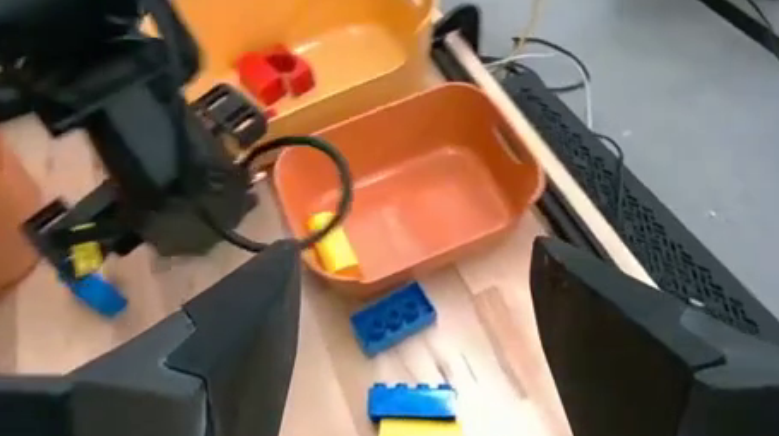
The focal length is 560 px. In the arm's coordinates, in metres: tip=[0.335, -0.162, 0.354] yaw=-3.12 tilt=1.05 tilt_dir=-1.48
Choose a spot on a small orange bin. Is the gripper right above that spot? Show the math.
Small orange bin: pixel (488, 141)
Where the gripper would land: below the picture
Offset right in the picture ≈ 0.078 m
Offset up in the picture ≈ 0.294 m
Picture right, in the arm's axes = (cos(yaw), sin(yaw)) = (cos(-3.12), sin(-3.12)) = (-1.000, -0.022)
Picture up, in the arm's axes = (-sin(yaw), cos(yaw)) = (0.022, -1.000)
Move = offset right × picture right + offset up × picture up = 0.078 × (-1.000, -0.022) + 0.294 × (0.022, -1.000) = (-0.072, -0.296) m
Target = tip + move = (0.335, -0.162) + (-0.072, -0.296) = (0.263, -0.458) m
Length of the move = √((-0.072)² + (-0.296)²) = 0.305 m
Lined up (within 0.02 m)? 0.305 ≥ 0.02, so no
